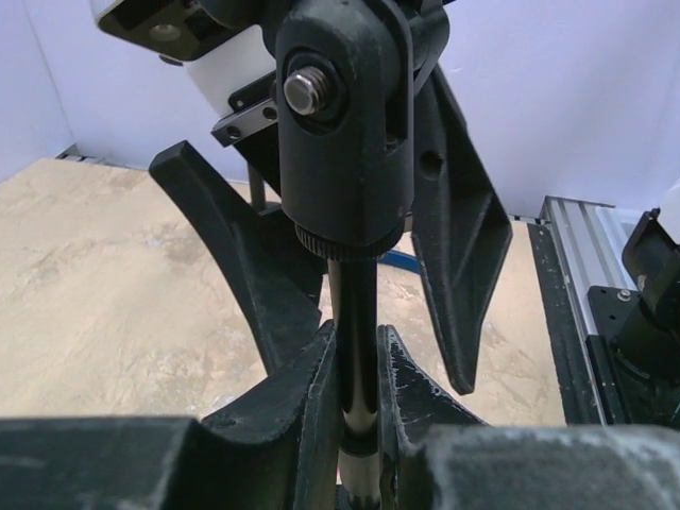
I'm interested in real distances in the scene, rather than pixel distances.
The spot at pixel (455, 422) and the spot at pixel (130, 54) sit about 0.732 meters from each other.
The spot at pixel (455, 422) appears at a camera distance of 0.072 meters.
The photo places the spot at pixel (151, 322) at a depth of 0.453 meters.
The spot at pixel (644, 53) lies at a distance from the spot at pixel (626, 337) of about 0.347 meters.
